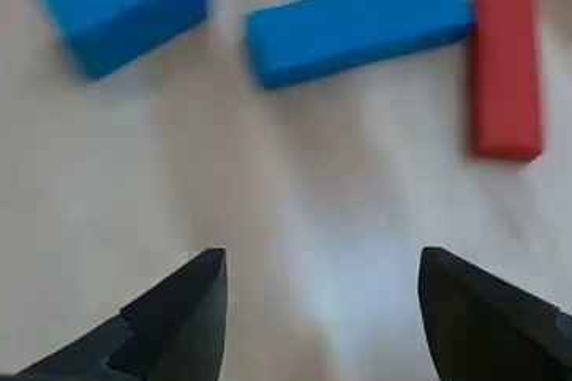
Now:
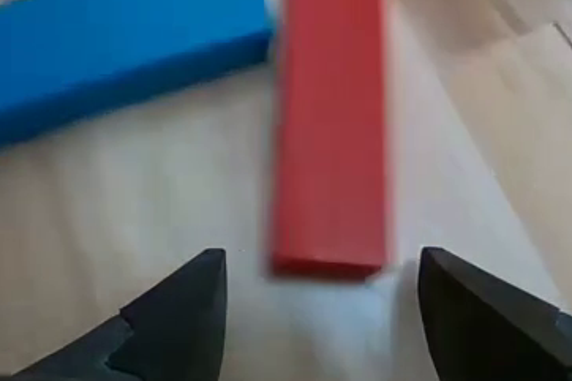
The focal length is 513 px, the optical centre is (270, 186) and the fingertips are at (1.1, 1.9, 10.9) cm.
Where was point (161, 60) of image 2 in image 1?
[412, 36]
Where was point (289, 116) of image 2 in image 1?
[482, 69]
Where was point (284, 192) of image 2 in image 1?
[485, 110]
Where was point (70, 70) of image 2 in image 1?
[364, 38]
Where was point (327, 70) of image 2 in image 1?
[506, 47]
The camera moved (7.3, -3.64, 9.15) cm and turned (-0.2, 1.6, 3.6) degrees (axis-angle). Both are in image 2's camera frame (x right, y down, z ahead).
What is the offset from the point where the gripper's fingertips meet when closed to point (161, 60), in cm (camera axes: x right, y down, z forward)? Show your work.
Match in image 1: (412, 36)
Lens distortion: small
Without the rotation = (412, 36) rotated by (0.2, -1.6, -3.6) degrees = (387, 27)
Parallax in x = 387 − 161 = 226 px
Pixels from centre = 387 − 270 = 117 px
Depth = (focal length × move right − pixels from centre × move ahead) ÷ parallax = (513 × 7.3 − 117 × 9.15) ÷ 226 = (3744.9 − 1070.55) ÷ 226 = 2674.35 ÷ 226 = 11.8 cm
Right of the camera = (x − centre x) × depth ÷ focal length = (161 − 270) × 11.8 ÷ 513 = -2.5 cm
Down from the camera = (y − centre y) × depth ÷ focal length = (60 − 186) × 11.8 ÷ 513 = -2.9 cm
From the fingertips = (right, down, depth) − fingertips = (-2.5, -2.9, 11.8) − (1.1, 1.9, 10.9) = (-3.6, -4.8, 0.9) cm
If I closed now, would that point be between the fingertips? no
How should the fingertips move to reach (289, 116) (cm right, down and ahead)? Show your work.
Match in image 1: (482, 69)
Lens distortion: small
Without the rotation = (482, 69) rotated by (0.2, -1.6, -3.6) degrees = (458, 56)
Parallax in x = 458 − 289 = 169 px
Pixels from centre = 458 − 270 = 188 px
Depth = (focal length × move right − pixels from centre × move ahead) ÷ parallax = (513 × 7.3 − 188 × 9.15) ÷ 169 = (3744.9 − 1720.2) ÷ 169 = 2024.7 ÷ 169 = 12.0 cm
Right of the camera = (x − centre x) × depth ÷ focal length = (289 − 270) × 12.0 ÷ 513 = 0.4 cm
Down from the camera = (y − centre y) × depth ÷ focal length = (116 − 186) × 12.0 ÷ 513 = -1.6 cm
From the fingertips = (right, down, depth) − fingertips = (0.4, -1.6, 12.0) − (1.1, 1.9, 10.9) = (-0.7, -3.5, 1.1) cm
If I closed now, would that point be between the fingertips? no
